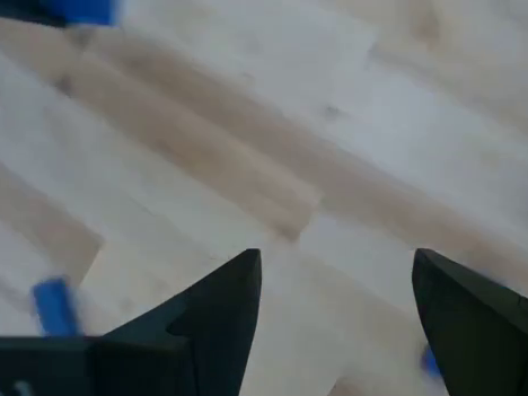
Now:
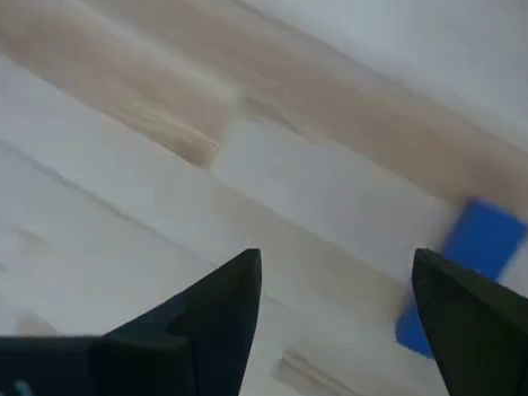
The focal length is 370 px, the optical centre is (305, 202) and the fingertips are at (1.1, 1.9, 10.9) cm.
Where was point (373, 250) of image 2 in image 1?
[403, 301]
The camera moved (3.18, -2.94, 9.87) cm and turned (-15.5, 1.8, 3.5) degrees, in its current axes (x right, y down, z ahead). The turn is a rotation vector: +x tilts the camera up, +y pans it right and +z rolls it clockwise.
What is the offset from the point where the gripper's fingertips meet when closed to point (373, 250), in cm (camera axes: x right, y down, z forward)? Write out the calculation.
Match in image 1: (403, 301)
Lens distortion: small
Corrected for the turn = (403, 301) rotated by (15.5, -1.8, -3.5) degrees = (390, 193)
Disparity in y = 193 - 250 = -57 px
Pixels from centre = 193 - 202 = -9 px
Depth = (focal length · move down - pixels from centre · move ahead) / disparity = (370 · (-2.94) - (-9) · 9.87) / (-57) = (-1087.8 - (-88.83)) / (-57) = -998.97 / (-57) = 17.5 cm
Right of the camera = (x - centre x) · depth / focal length = (373 - 305) · 17.5 / 370 = 3.2 cm
Down from the camera = (y - centre y) · depth / focal length = (250 - 202) · 17.5 / 370 = 2.3 cm
Offset = (right, down, depth) - fingertips = (3.2, 2.3, 17.5) - (1.1, 1.9, 10.9) = (2.1, 0.4, 6.6) cm
Would closing now pinch that exact spot? no
